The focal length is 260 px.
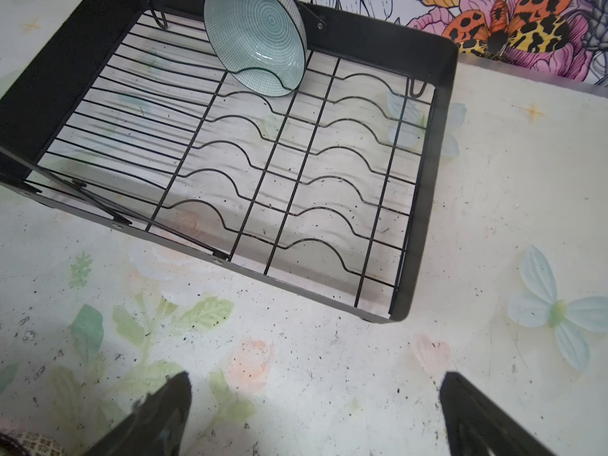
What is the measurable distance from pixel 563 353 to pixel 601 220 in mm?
155

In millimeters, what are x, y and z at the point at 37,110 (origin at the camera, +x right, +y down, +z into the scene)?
(-275, -114, 286)

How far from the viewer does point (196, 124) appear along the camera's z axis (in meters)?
0.322

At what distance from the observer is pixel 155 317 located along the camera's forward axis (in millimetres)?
258

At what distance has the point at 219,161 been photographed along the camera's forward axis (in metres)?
0.302

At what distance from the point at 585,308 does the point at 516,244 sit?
86 mm

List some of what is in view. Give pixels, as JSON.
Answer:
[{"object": "black wire dish rack", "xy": [443, 98]}]

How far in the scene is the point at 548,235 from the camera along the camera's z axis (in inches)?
10.61

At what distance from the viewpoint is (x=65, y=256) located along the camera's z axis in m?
0.283

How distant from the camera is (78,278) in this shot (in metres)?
0.274

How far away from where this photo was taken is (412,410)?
8.70 inches

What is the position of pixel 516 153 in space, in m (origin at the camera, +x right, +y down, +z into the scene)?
(0.262, -0.086, 0.305)

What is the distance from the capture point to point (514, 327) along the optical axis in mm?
240

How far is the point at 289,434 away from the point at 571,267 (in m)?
0.331

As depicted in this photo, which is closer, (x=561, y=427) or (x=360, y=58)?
(x=561, y=427)

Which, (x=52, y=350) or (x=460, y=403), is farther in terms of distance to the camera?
(x=52, y=350)

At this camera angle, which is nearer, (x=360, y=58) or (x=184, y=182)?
(x=184, y=182)

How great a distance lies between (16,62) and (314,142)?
0.423 meters
